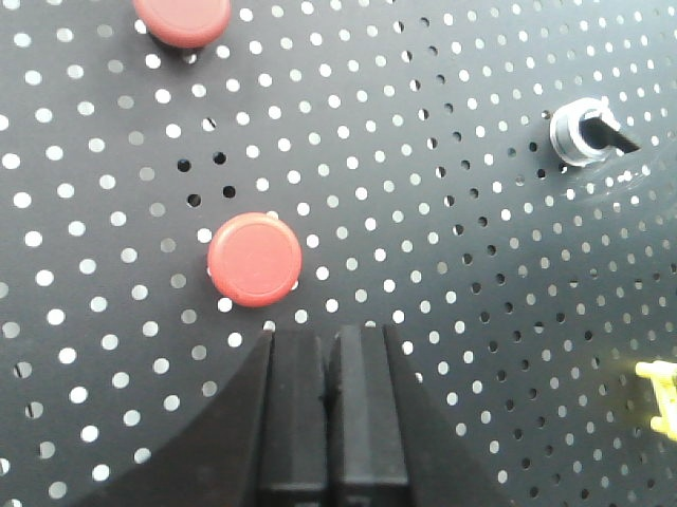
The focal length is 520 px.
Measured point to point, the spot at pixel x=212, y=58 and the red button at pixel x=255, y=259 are 100 mm apart.
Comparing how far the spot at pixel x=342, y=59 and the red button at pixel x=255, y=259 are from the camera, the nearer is the red button at pixel x=255, y=259.
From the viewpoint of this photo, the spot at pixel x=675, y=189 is 342 mm away.
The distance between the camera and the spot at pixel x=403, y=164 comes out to 271 mm.
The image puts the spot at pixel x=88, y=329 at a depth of 214 mm.
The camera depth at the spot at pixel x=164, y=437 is 218 mm.
